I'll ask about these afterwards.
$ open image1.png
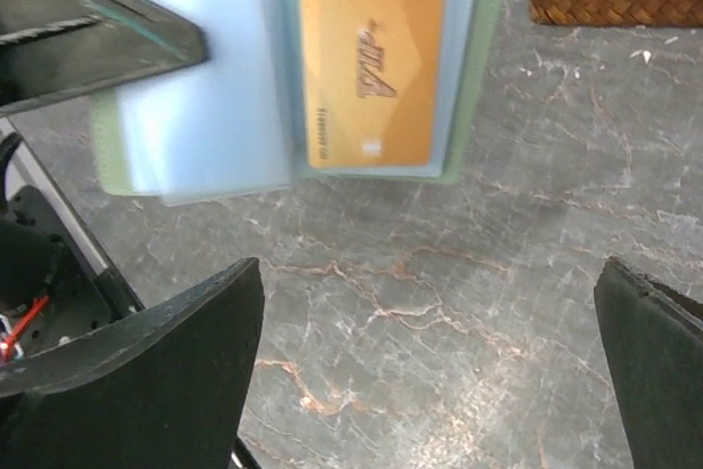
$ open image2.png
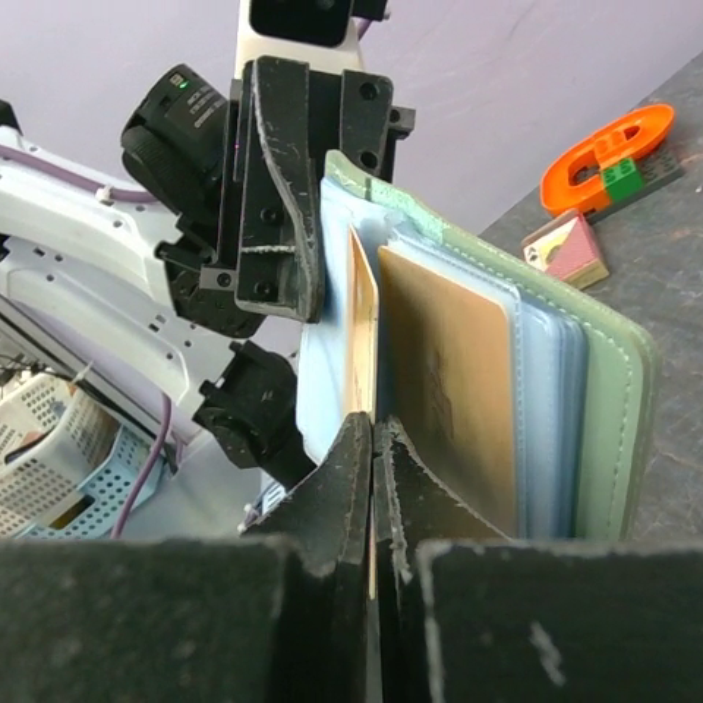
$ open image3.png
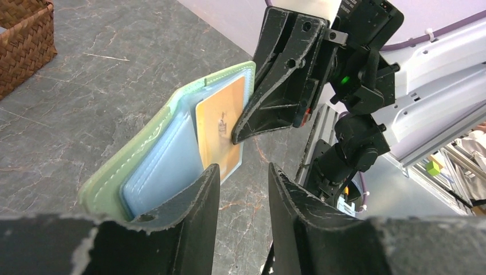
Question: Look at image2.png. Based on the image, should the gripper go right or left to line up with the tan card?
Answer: right

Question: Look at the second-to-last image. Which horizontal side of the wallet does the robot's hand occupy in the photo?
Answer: left

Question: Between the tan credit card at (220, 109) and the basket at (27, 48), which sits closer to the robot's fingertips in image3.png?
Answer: the tan credit card

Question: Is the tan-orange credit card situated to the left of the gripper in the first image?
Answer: yep

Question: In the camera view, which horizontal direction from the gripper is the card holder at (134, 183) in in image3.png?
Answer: left

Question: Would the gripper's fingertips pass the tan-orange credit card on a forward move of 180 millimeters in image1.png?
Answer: yep

